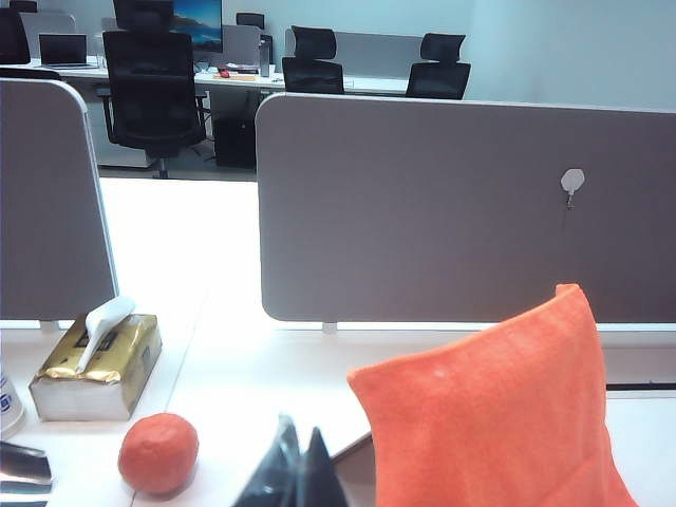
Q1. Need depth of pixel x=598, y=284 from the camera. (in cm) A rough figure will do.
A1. 72 cm

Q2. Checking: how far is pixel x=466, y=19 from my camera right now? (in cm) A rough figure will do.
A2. 418 cm

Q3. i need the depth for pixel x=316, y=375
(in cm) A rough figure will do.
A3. 64 cm

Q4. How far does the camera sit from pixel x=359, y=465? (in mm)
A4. 504 mm

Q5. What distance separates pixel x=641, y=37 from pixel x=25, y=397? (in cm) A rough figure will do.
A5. 264 cm

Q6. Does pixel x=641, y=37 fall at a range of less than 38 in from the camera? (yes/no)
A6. No

